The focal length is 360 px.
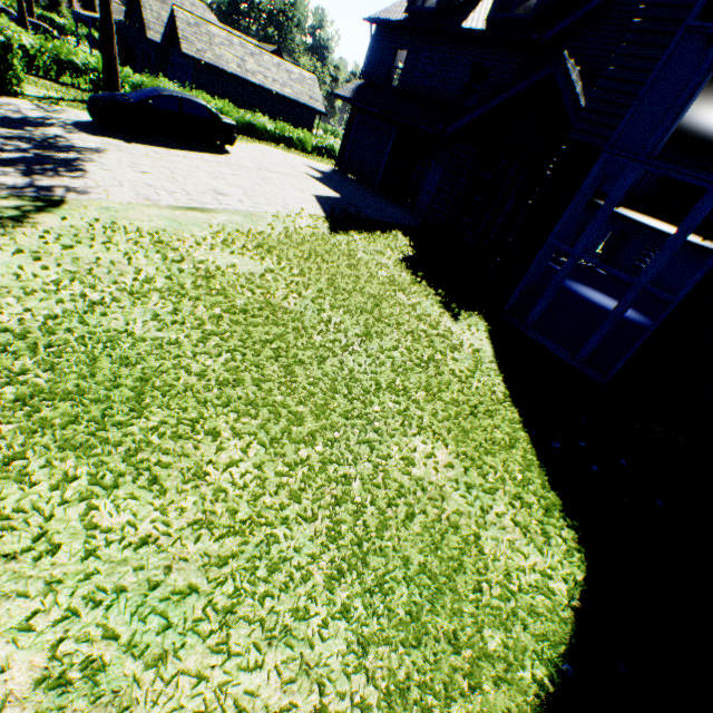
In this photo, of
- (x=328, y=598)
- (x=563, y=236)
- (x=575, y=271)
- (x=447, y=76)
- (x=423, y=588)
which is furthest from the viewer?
(x=575, y=271)

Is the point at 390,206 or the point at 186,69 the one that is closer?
the point at 390,206

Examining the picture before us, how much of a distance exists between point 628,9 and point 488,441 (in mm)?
14440

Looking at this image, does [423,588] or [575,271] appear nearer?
[423,588]

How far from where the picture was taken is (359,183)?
1928 centimetres

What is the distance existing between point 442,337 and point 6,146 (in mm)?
11612

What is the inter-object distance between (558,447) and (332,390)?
3.47m

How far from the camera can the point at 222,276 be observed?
6.54 meters

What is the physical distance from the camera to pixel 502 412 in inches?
219

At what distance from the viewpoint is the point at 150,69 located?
30750 millimetres

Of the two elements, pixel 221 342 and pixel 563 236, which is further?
pixel 563 236

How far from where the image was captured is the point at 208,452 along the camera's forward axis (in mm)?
3854

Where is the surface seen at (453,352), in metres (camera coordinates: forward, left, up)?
(6.72, -1.84, 0.07)

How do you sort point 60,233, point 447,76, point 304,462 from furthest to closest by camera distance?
1. point 447,76
2. point 60,233
3. point 304,462

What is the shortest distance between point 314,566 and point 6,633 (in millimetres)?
2077

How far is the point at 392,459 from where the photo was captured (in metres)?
4.41

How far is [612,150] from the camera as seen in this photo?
21.0 ft

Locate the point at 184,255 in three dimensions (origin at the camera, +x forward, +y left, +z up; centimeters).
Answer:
(674, 325, 191)

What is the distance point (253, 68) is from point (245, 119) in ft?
17.8

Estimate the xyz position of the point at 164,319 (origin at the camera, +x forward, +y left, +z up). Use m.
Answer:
(5.31, 2.86, 0.56)

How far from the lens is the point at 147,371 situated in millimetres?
4504

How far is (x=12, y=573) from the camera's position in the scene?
8.30 feet

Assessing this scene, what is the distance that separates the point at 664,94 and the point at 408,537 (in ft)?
39.3
